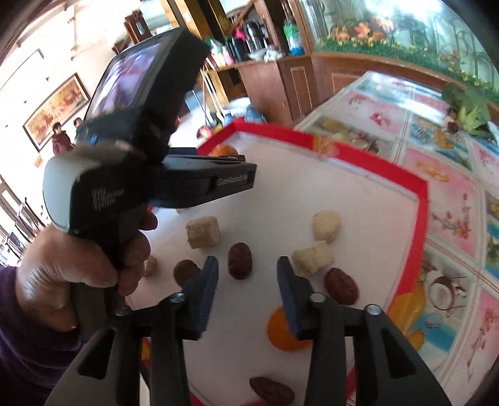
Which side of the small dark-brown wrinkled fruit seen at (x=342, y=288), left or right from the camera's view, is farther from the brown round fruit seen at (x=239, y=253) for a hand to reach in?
right
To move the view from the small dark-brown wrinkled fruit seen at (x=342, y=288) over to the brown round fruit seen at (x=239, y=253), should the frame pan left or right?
left
